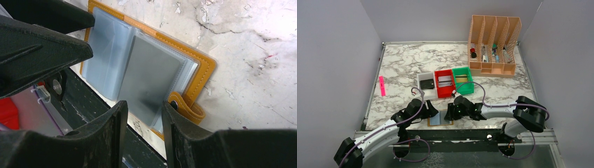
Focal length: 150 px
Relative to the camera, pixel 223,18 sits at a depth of 107 millimeters.
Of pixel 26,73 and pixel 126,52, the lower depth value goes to pixel 26,73.
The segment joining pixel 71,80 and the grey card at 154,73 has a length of 183 millimeters.
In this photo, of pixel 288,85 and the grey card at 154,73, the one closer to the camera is pixel 288,85.
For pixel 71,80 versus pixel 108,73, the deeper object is pixel 71,80.
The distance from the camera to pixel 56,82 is 281 millimeters.
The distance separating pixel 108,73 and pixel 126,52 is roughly 41 millimeters.
